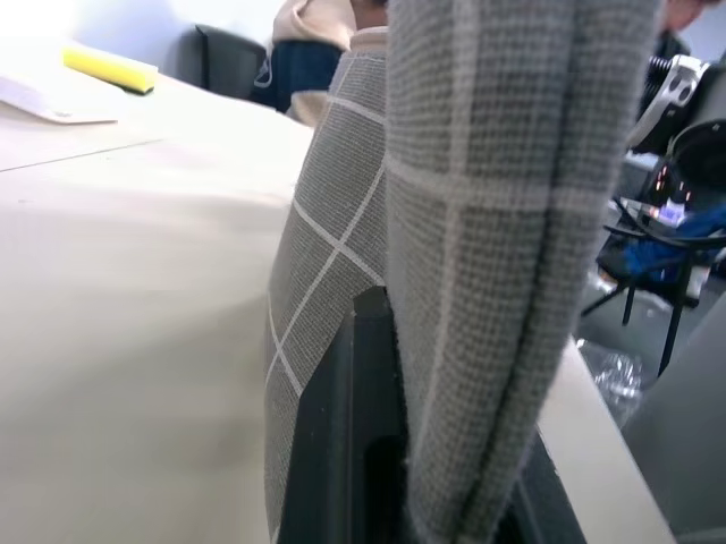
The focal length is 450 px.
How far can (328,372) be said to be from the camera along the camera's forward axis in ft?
0.220

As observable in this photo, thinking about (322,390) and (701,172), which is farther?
(701,172)

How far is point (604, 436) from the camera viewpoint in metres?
0.257

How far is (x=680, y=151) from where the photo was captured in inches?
10.89

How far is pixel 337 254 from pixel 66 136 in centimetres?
38.1

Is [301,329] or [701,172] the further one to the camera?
[701,172]

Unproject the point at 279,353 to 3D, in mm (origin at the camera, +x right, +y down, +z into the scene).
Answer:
(-25, 24, 135)

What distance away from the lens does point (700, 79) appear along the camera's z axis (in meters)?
0.277

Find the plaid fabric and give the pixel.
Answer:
[499, 227]

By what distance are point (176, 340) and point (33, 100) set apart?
357 millimetres

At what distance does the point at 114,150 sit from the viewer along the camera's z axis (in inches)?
15.02

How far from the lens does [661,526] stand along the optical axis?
0.209 meters

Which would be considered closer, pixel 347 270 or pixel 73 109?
pixel 347 270

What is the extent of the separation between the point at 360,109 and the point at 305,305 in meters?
0.053

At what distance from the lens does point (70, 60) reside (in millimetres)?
574

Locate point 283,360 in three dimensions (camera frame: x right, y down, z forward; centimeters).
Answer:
(-2.3, 2.5, 13.1)

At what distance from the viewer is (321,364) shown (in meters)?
0.070

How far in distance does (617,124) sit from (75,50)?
0.716 meters
